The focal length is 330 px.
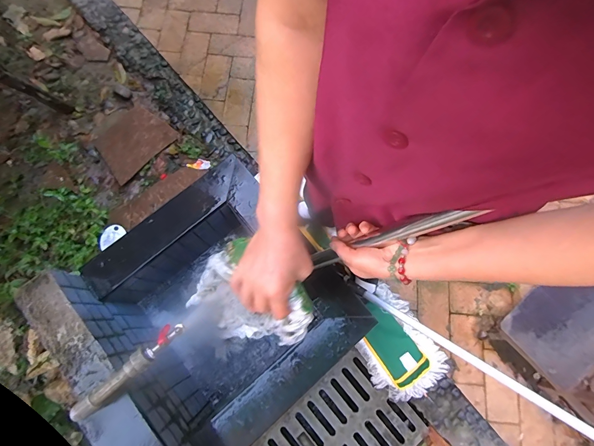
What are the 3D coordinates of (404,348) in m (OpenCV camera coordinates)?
(0.367, 0.429, 1.141)

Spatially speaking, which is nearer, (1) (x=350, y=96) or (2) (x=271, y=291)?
(1) (x=350, y=96)

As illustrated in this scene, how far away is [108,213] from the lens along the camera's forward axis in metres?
1.28

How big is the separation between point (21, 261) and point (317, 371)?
1103 mm

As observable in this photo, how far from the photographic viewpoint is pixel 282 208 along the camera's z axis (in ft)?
1.23

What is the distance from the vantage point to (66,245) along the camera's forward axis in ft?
4.03

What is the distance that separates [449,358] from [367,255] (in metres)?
0.94

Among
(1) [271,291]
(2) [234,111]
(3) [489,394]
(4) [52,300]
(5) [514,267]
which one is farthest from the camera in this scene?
(2) [234,111]

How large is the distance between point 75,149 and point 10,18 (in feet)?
2.43

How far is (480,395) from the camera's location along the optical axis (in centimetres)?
113.2

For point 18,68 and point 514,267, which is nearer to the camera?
point 514,267

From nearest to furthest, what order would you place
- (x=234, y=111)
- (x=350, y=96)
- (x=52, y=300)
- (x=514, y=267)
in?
(x=350, y=96) < (x=514, y=267) < (x=52, y=300) < (x=234, y=111)

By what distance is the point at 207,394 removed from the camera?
1.05 m

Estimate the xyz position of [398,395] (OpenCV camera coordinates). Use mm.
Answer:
(341, 580, 1124)

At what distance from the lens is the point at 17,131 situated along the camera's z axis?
1366 mm

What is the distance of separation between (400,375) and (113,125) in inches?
58.05

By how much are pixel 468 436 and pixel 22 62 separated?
2.24 m

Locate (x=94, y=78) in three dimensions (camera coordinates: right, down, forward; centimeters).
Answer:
(-88.6, -63.5, 146.6)

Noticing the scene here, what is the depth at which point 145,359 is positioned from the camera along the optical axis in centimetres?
65.1

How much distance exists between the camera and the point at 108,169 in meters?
1.34

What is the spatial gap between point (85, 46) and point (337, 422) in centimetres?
185.6

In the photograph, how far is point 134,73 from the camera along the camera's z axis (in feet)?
4.85

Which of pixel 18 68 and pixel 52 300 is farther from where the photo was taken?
pixel 18 68
